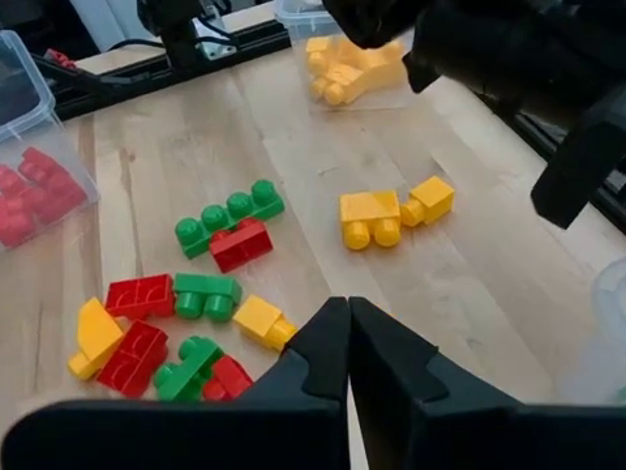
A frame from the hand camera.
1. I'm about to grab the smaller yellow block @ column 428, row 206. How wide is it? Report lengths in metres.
~0.040 metres
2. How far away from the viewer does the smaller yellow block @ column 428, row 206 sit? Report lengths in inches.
~17.5 inches
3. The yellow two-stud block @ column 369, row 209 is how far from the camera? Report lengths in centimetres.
~44.9 centimetres
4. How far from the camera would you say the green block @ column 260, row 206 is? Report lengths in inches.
~19.2 inches
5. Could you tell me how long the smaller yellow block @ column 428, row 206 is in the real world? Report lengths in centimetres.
~6.3 centimetres
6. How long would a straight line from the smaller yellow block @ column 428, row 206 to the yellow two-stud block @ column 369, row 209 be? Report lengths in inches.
~2.4 inches
